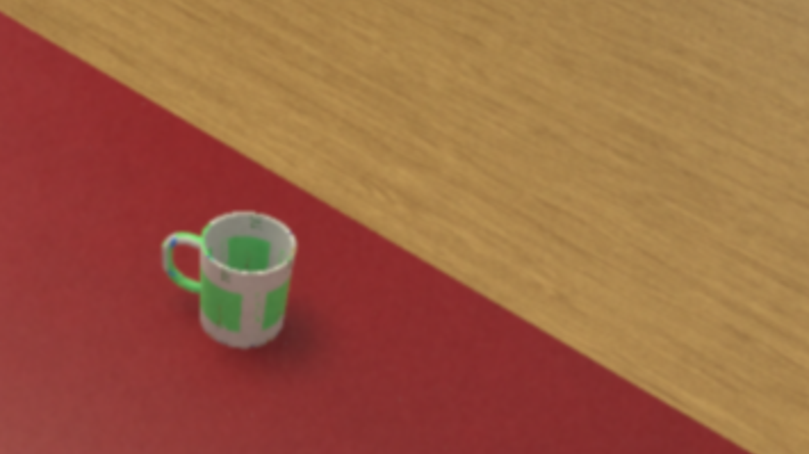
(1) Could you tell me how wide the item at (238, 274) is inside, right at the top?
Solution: 8 centimeters
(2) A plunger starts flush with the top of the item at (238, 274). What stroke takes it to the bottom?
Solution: 9 centimeters
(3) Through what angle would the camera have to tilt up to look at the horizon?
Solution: 38 degrees
